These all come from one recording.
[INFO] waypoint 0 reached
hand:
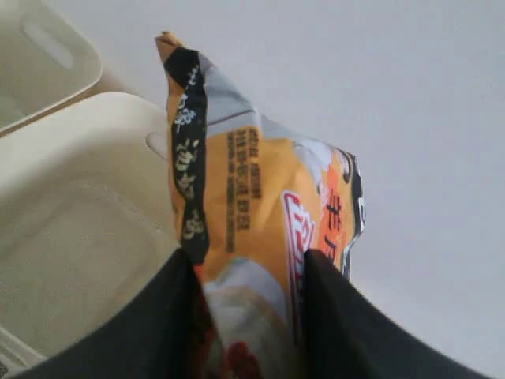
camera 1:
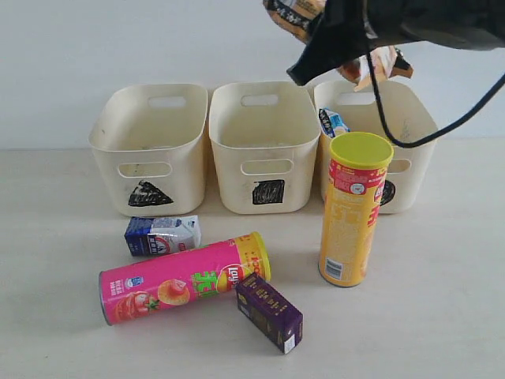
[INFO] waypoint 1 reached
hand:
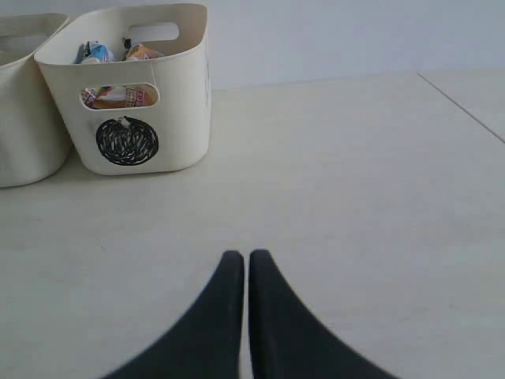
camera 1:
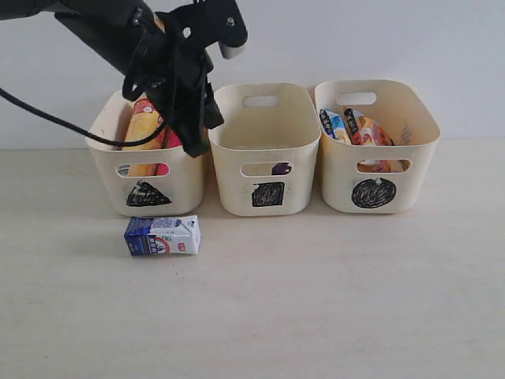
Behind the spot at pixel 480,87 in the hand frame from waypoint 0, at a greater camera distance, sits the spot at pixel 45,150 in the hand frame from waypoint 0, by 0.065 meters.
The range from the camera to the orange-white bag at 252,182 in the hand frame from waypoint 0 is 0.098 meters.
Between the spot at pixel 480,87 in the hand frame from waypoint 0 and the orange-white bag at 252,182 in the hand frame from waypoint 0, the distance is 0.264 meters.
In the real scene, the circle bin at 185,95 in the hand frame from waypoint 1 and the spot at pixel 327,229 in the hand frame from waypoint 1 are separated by 0.204 meters, point to point.
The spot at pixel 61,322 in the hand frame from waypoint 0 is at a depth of 0.371 meters.
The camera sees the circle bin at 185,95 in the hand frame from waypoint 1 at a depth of 0.418 meters.
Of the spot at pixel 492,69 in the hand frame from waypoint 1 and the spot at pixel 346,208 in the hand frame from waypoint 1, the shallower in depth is the spot at pixel 346,208 in the hand frame from waypoint 1.
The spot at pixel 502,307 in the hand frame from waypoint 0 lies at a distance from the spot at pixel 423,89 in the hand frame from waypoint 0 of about 0.232 meters.
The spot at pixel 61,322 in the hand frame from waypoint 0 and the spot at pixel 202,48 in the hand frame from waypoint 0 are 0.292 meters apart.
